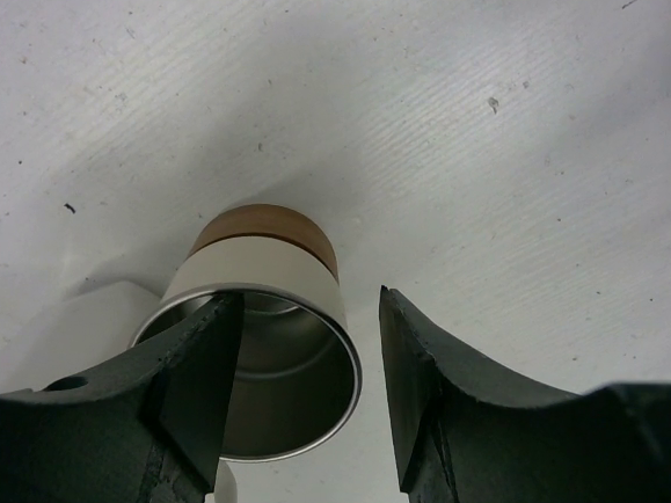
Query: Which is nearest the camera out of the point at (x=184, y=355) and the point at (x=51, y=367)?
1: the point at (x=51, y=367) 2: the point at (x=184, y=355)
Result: 2
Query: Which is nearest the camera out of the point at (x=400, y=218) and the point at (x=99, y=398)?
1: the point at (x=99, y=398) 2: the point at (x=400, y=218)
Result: 1
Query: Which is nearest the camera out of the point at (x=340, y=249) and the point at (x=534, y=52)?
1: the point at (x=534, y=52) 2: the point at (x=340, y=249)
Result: 1
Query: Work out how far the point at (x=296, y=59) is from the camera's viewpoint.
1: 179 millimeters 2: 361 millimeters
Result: 1
